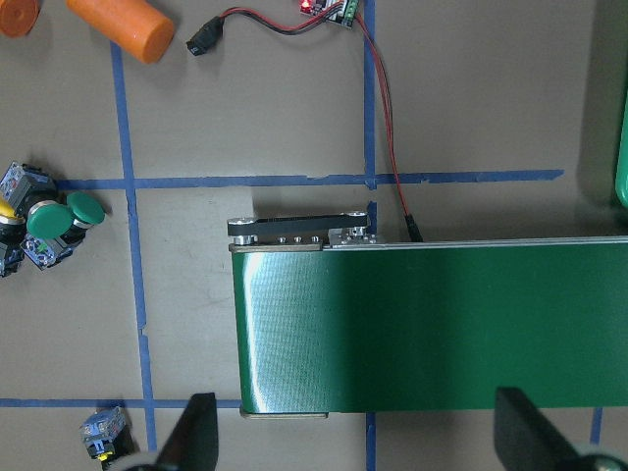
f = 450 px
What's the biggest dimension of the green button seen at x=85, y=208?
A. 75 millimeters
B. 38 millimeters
B
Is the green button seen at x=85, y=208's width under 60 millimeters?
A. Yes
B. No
A
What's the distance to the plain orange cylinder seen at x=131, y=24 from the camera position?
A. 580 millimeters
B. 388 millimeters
B
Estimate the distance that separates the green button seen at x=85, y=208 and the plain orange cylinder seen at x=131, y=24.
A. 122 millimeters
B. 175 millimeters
B
